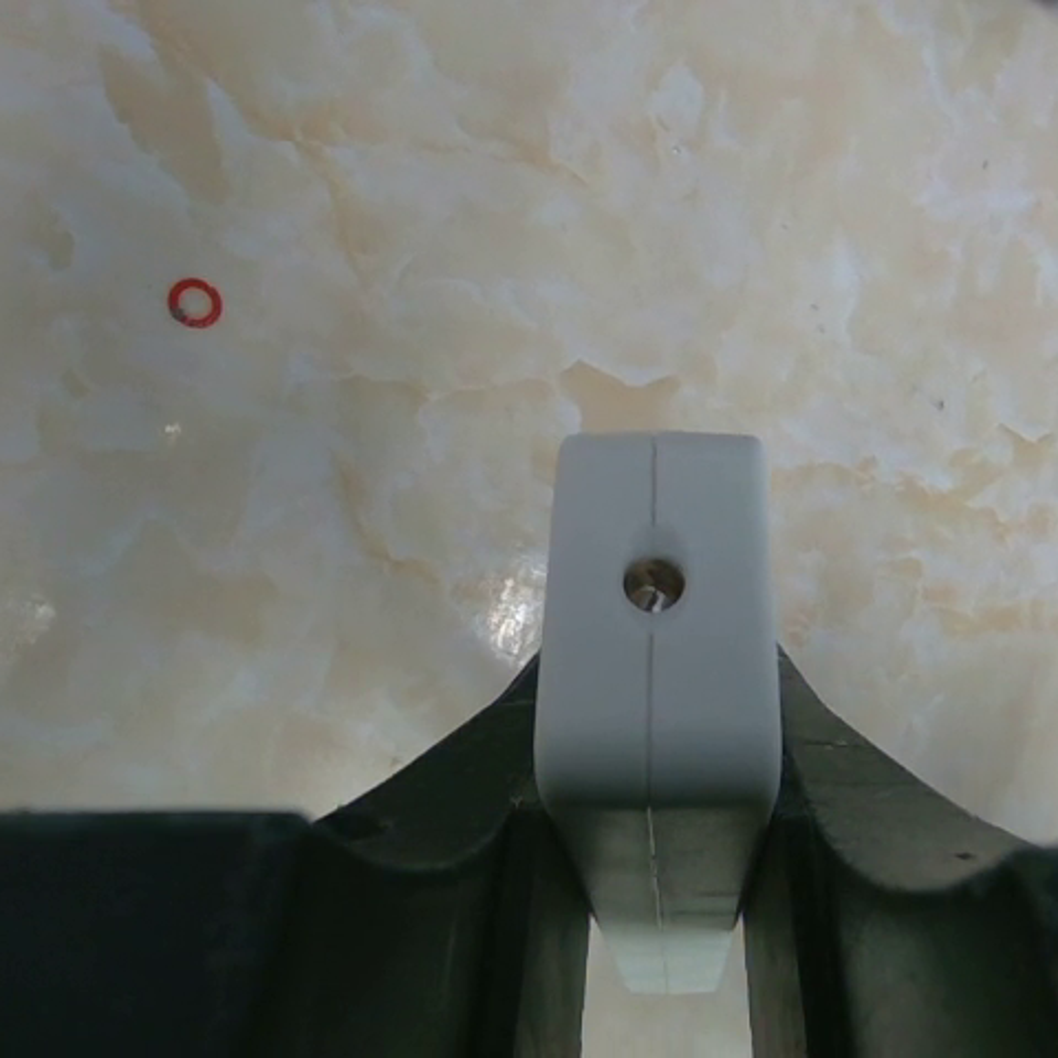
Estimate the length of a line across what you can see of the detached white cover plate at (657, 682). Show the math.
Actual size ≈ 2.1 cm
Opposite edges: (536, 714), (779, 714)
Size in the image = 779 - 536 = 243 px
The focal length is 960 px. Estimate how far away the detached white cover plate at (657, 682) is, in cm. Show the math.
Depth = focal length * actual size / size in the image = 960 * 2.1 / 243 = 8.3 cm
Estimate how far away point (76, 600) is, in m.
0.176
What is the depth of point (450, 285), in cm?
20.6
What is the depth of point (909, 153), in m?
0.268
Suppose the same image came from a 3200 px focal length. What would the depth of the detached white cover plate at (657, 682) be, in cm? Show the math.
Depth = focal length * actual size / size in the image = 3200 * 2.1 / 243 = 27.7 cm
